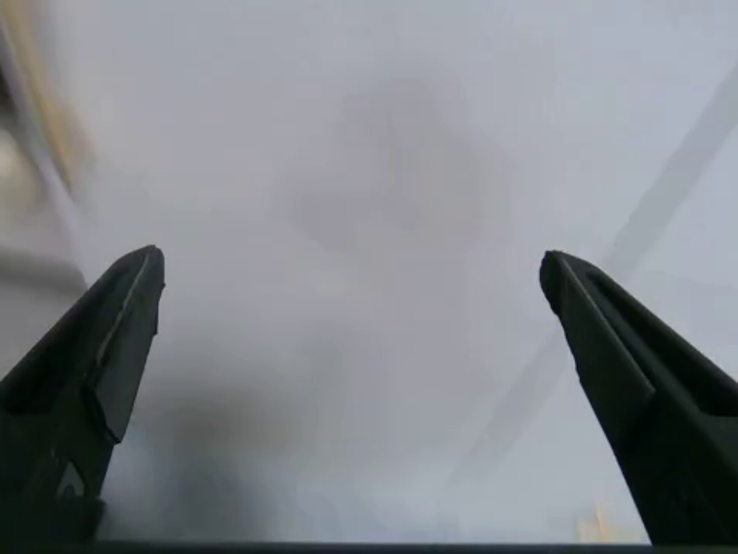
1. farther from camera: the point at (x=626, y=128) than the point at (x=45, y=297)? Format: JSON
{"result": false}
2. Order the point at (x=366, y=400) and the point at (x=580, y=168) by distance to the camera: which is closest? Format: JSON
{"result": "point at (x=580, y=168)"}
3. Compute the depth of the point at (x=268, y=53) in camera coordinates. (in meters) Format: JSON
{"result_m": 0.261}
4. Range to the point at (x=140, y=439)? (in meters) Format: JSON
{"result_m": 0.747}
